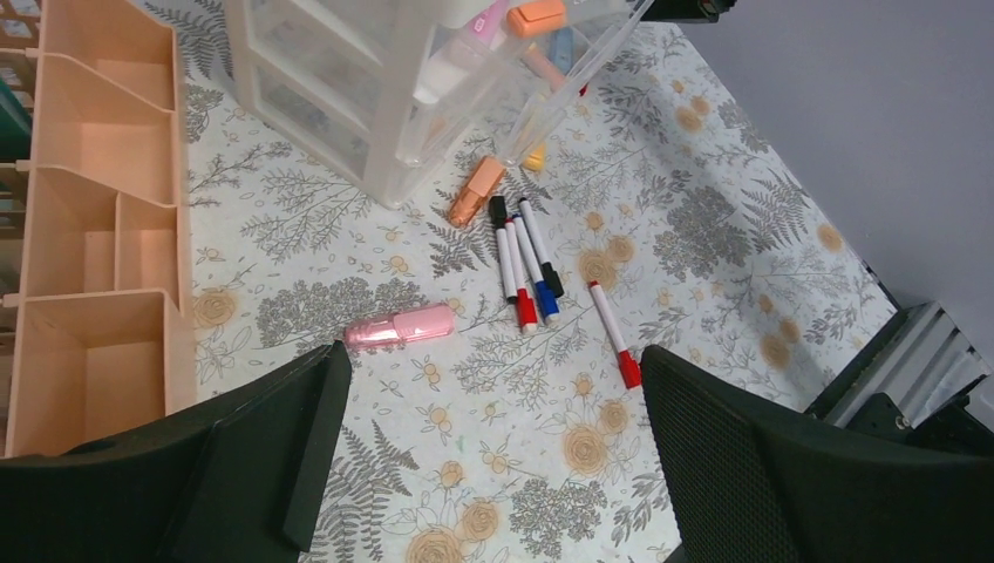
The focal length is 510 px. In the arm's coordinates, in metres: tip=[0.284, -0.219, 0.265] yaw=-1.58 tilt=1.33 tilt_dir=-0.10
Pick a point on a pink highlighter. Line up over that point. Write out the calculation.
Pink highlighter: at (426, 323)
Where the gripper would land: (377, 453)
Offset right in the picture: about 0.026 m
Offset up in the picture: about 0.099 m
Picture right, in the arm's axes = (cos(yaw), sin(yaw)) = (cos(-1.58), sin(-1.58)) = (-0.009, -1.000)
Picture up, in the arm's axes = (-sin(yaw), cos(yaw)) = (1.000, -0.009)
Move = offset right * picture right + offset up * picture up = 0.026 * (-0.009, -1.000) + 0.099 * (1.000, -0.009) = (0.099, -0.027) m
Target = tip + move = (0.284, -0.219) + (0.099, -0.027) = (0.383, -0.246) m
Distance to move = sqrt(0.099^2 + (-0.027)^2) = 0.103 m
Lined up already (within 0.02 m)? 0.103 >= 0.02, so no
